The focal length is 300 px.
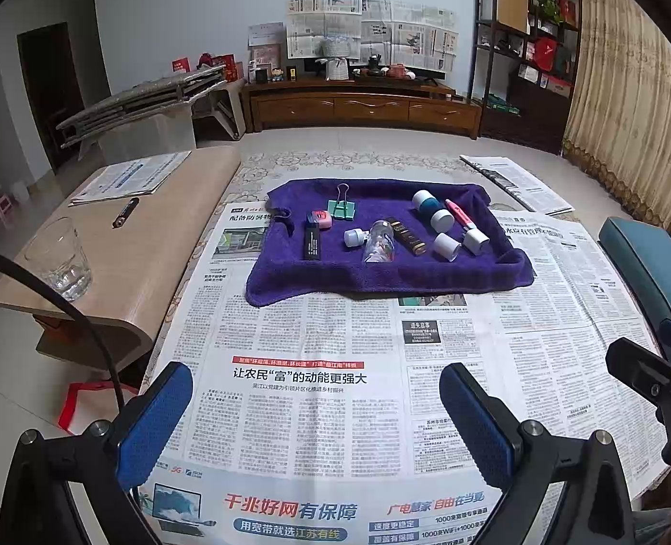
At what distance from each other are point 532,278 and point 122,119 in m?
1.668

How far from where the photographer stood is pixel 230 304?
33.9 cm

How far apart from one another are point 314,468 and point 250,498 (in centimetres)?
6.3

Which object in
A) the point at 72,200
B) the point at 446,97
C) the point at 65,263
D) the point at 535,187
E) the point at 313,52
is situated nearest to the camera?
the point at 65,263

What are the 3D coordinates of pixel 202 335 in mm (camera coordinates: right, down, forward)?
(-150, 72, 306)

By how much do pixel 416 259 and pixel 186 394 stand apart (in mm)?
346

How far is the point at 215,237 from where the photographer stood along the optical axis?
43.4 cm

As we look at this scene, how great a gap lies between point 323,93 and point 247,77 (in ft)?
2.286

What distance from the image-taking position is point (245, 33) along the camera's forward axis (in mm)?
1761

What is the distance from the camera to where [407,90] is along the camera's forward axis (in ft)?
6.201

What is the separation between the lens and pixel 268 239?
0.371m

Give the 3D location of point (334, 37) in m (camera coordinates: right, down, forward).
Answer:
(0.022, -1.689, 1.626)

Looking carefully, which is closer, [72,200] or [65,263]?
[65,263]

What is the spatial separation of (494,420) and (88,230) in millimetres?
585

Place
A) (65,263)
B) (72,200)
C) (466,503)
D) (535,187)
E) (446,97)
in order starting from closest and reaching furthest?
1. (466,503)
2. (65,263)
3. (72,200)
4. (535,187)
5. (446,97)

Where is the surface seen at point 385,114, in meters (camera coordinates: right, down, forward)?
(0.387, -1.179, 1.967)

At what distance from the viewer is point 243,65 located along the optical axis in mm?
1939

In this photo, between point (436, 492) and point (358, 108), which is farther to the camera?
point (358, 108)

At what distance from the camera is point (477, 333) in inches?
12.28

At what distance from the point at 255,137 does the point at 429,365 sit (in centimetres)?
209.1

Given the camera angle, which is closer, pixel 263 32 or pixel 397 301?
pixel 397 301

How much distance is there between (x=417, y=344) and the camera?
0.303 meters

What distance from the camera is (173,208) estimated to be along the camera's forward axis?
420mm
